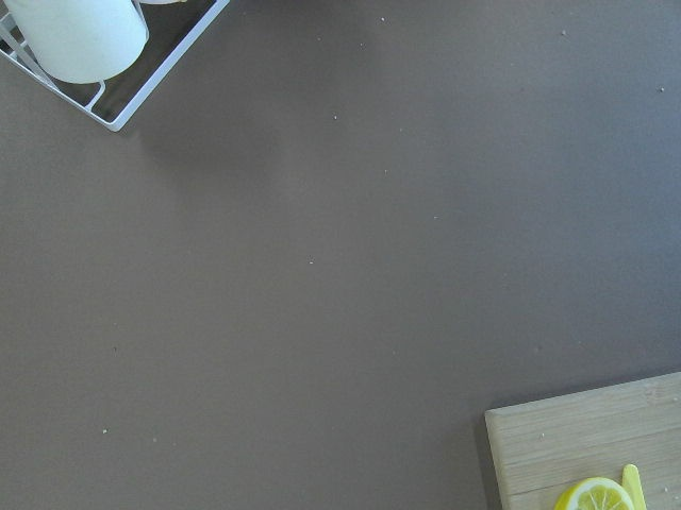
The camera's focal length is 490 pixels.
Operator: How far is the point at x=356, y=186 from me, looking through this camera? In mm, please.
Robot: around 432 millimeters
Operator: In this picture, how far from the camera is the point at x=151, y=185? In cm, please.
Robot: around 41.1 centimeters
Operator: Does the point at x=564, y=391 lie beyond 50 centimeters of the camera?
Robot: no
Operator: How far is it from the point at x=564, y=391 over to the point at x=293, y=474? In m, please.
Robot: around 0.237 meters
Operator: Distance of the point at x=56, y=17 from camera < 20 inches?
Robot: yes
